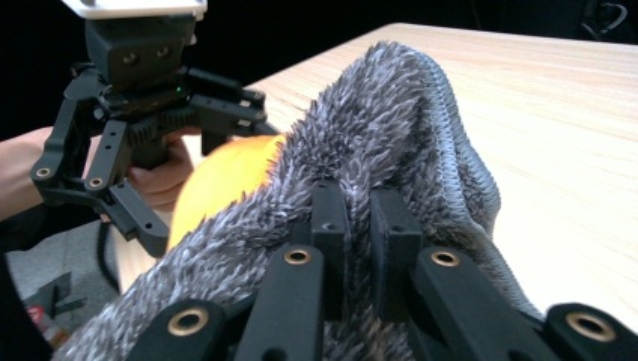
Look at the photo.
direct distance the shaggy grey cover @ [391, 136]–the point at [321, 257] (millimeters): 41
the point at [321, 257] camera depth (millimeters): 67
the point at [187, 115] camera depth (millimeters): 210
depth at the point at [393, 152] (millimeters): 91
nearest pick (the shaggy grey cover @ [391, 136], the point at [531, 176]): shaggy grey cover @ [391, 136]
